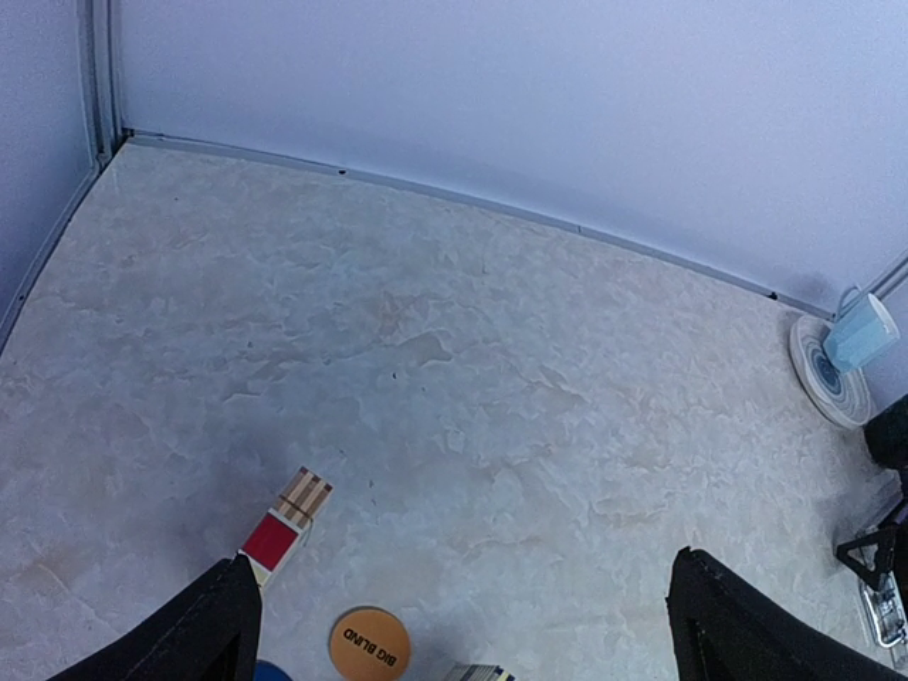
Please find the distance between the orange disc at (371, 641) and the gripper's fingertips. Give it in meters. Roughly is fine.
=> 0.21
